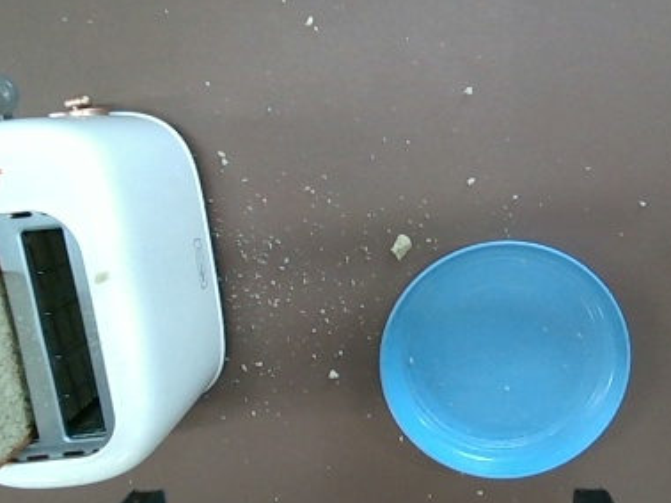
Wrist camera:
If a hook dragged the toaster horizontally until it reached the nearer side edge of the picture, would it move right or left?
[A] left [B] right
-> A
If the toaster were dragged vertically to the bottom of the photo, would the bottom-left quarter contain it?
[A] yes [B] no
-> A
